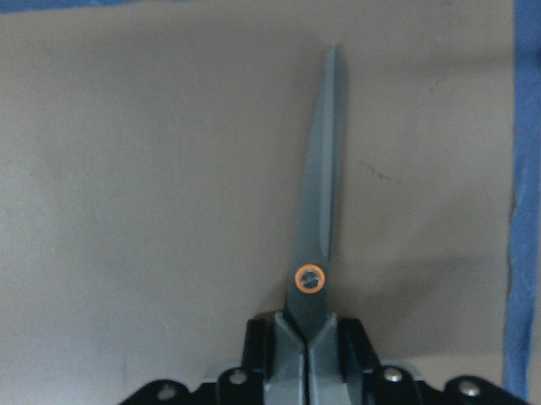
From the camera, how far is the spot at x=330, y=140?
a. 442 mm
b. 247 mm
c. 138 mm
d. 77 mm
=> c. 138 mm
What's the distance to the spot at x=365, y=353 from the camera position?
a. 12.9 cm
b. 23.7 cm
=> a. 12.9 cm
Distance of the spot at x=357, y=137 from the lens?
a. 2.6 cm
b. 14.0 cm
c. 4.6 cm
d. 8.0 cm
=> b. 14.0 cm
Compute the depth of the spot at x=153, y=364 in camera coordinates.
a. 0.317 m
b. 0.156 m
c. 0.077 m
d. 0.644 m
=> b. 0.156 m
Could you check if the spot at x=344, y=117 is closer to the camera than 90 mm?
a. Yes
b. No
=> b. No
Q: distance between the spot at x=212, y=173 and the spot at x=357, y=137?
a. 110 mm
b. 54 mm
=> b. 54 mm
